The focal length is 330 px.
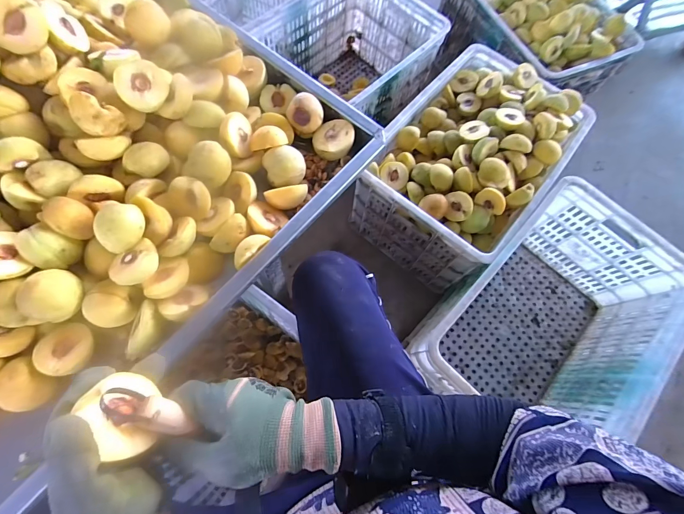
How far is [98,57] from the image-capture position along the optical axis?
1.465 ft

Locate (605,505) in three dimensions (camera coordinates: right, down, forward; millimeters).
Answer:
(154, 145, 194)

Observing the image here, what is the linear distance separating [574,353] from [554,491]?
75.7 cm

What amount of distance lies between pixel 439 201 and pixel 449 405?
0.459m

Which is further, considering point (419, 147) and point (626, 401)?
point (419, 147)

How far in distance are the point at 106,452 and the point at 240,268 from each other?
0.764 feet

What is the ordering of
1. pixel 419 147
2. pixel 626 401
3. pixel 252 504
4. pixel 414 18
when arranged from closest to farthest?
pixel 252 504 < pixel 626 401 < pixel 419 147 < pixel 414 18

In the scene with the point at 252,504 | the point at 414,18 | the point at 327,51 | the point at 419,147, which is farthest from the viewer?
the point at 327,51

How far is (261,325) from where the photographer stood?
31.76 inches

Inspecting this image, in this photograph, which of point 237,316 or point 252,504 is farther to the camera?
point 237,316

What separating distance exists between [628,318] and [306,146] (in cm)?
79.9

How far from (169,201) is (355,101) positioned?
1.590ft

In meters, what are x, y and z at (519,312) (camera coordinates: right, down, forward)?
(0.469, 0.147, 0.872)

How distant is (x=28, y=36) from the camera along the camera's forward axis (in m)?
0.403

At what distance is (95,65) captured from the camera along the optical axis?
0.449 meters

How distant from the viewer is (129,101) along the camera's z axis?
0.423 meters

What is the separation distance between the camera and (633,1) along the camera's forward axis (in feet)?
3.213

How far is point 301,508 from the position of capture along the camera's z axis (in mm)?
366

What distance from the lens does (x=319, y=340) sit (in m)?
0.453

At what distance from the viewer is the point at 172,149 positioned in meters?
0.483

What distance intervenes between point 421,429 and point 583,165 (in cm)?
121.0

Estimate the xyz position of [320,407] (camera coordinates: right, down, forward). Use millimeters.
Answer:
(-19, 131, 289)
